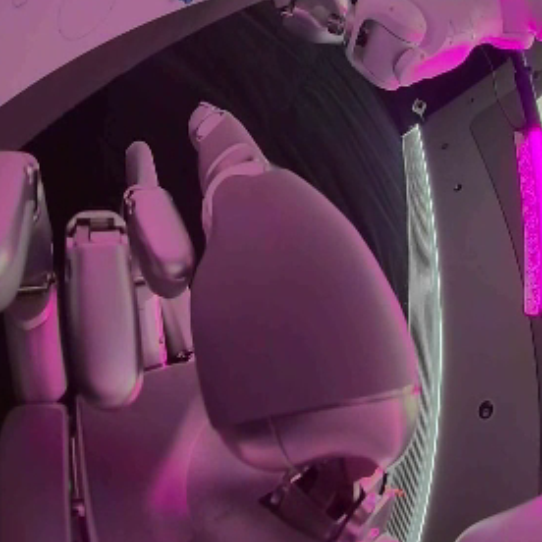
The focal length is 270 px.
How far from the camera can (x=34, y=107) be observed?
0.540 feet

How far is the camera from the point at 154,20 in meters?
0.247

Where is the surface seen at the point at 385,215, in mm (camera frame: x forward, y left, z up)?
(1904, -870, 302)

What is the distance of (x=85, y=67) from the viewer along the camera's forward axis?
0.199 metres

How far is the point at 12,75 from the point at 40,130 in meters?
0.118

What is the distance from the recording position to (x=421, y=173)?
2503mm

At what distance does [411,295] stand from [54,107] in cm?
231.2

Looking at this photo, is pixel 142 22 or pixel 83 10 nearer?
pixel 83 10

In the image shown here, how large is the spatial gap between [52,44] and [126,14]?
0.311 feet

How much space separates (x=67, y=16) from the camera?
0.119 m

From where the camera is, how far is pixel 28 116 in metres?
0.166

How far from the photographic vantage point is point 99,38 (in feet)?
0.580

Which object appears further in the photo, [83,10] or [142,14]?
[142,14]

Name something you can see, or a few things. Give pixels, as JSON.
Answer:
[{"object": "glowing strip lamp", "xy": [541, 216]}]

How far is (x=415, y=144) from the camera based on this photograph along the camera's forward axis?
2.675 m

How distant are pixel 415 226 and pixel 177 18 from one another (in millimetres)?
2495

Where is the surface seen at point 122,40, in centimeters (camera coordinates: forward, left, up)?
(22.2, 16.8, 21.5)
